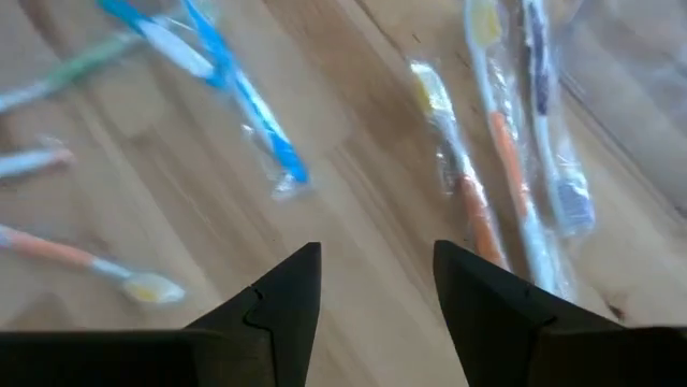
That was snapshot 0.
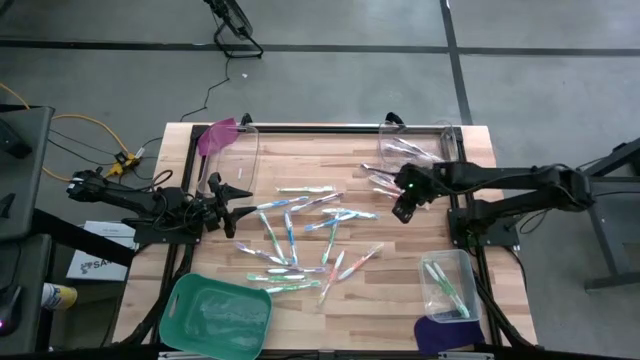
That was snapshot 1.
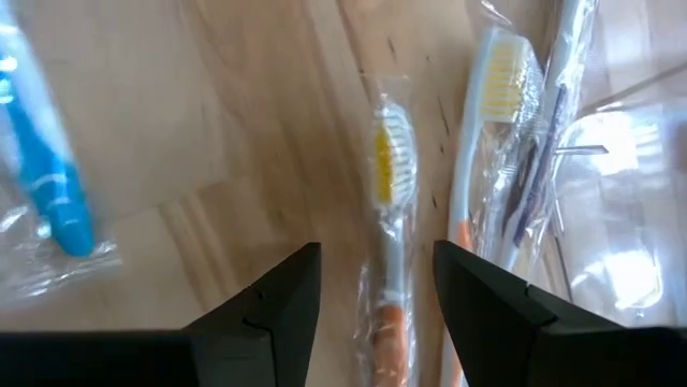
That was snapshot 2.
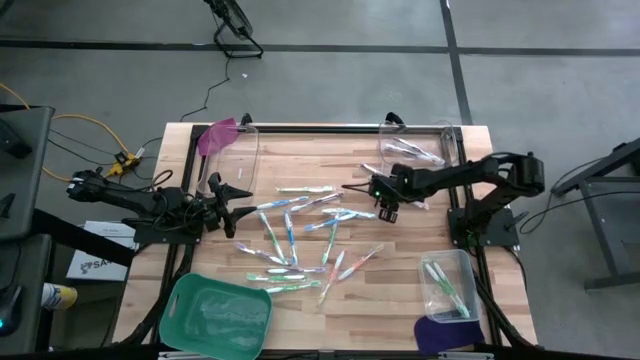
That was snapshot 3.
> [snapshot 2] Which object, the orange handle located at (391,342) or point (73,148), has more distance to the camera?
orange handle located at (391,342)
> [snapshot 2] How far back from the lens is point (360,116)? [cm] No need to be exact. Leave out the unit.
11
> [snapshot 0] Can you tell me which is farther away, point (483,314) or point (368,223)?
point (368,223)
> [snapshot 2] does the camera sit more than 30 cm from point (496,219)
No
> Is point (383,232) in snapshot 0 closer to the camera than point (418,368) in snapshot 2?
No
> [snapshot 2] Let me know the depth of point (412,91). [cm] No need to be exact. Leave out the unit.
12
